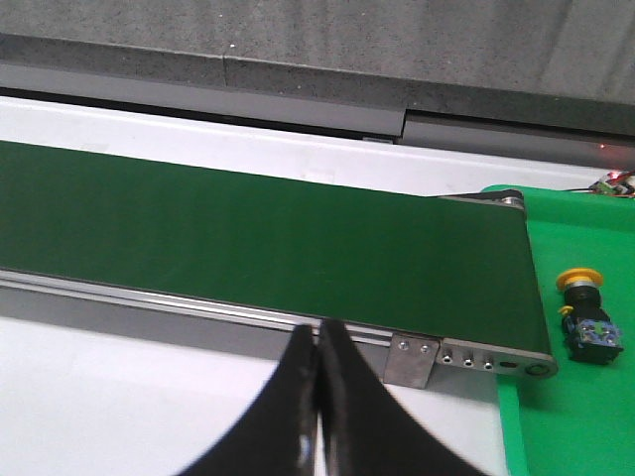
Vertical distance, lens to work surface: 37 centimetres.
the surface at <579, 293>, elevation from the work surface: 3 centimetres.
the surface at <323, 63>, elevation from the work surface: 10 centimetres.
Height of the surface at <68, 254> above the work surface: 7 centimetres.
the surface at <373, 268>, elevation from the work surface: 7 centimetres.
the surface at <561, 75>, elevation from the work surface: 10 centimetres.
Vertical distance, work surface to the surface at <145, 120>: 0 centimetres.
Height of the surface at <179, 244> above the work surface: 7 centimetres.
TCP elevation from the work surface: 26 centimetres.
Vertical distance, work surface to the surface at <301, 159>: 0 centimetres.
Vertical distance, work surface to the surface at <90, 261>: 7 centimetres.
